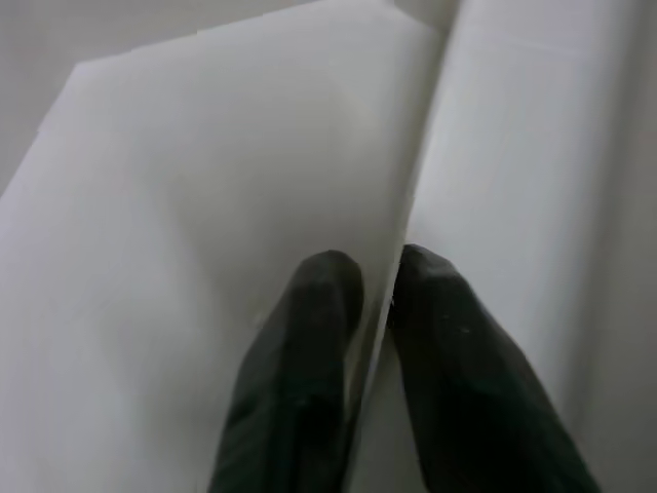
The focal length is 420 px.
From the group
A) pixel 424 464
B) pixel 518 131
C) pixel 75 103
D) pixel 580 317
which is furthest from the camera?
pixel 75 103

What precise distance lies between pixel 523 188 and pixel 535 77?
0.043 meters

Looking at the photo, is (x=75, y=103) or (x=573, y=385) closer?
(x=573, y=385)

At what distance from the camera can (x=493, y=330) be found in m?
0.064

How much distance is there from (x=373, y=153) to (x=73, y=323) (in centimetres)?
10.8

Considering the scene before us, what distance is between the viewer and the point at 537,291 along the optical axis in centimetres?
10.1

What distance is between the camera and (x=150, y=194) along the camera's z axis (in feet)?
0.490

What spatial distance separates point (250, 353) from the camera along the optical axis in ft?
0.225

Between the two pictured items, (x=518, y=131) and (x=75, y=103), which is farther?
(x=75, y=103)

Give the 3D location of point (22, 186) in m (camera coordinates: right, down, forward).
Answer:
(-0.133, -0.025, 0.179)

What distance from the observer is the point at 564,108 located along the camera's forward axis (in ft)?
0.418

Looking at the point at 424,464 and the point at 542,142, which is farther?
the point at 542,142

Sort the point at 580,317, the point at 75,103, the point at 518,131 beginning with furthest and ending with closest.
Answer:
the point at 75,103, the point at 518,131, the point at 580,317

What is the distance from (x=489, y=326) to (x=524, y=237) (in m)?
0.053

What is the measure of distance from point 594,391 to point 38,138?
0.231m

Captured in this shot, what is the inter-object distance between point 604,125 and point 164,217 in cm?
14.1

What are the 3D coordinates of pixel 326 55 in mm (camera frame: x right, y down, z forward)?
(-2, -71, 157)

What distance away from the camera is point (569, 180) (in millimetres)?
116

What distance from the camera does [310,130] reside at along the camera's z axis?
0.141m

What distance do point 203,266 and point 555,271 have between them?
0.317 feet

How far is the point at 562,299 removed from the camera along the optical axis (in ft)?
0.326

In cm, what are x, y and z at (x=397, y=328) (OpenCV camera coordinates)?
(1.2, 1.5, 7.8)

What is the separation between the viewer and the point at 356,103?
0.141 m
